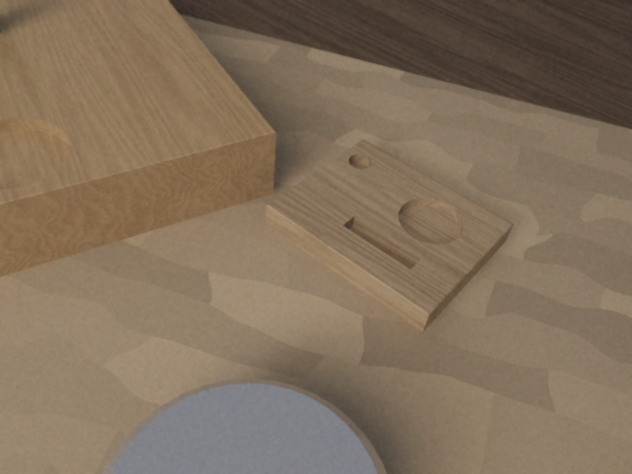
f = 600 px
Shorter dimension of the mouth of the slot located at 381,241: 9 millimetres
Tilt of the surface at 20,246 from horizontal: 90 degrees
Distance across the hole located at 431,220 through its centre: 31 millimetres
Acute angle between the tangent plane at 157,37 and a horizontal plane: 0 degrees
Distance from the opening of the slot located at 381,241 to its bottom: 7 millimetres
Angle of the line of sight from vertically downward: 44 degrees
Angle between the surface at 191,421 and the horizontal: 0 degrees
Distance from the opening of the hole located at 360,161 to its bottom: 6 millimetres
